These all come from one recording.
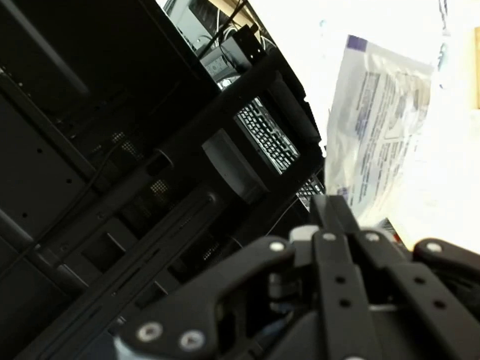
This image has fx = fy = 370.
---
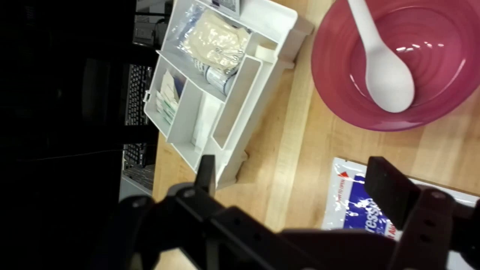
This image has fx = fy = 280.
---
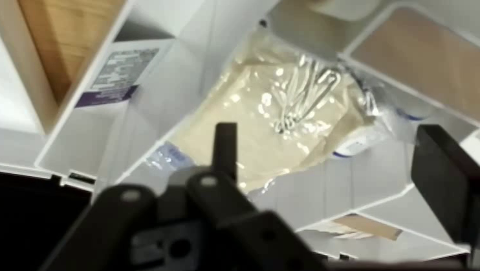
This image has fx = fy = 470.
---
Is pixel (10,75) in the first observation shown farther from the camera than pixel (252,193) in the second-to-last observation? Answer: yep
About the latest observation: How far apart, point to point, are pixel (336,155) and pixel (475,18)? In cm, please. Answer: 9.5 cm
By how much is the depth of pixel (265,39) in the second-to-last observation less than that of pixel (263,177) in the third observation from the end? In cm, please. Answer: 63.6 cm
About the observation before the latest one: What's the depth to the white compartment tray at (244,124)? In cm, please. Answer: 30.5 cm
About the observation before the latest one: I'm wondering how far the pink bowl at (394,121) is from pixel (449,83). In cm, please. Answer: 5.1 cm
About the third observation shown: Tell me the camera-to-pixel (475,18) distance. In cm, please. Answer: 11.5 cm
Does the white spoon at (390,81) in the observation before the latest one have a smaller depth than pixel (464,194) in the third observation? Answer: nope
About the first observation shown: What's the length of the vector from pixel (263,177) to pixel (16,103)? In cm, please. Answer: 54.5 cm
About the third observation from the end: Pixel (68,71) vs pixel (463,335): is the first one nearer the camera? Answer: nope
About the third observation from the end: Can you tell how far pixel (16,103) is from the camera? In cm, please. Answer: 73.3 cm
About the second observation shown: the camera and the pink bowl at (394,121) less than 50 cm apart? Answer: yep
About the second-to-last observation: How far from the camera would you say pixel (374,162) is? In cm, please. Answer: 15.1 cm
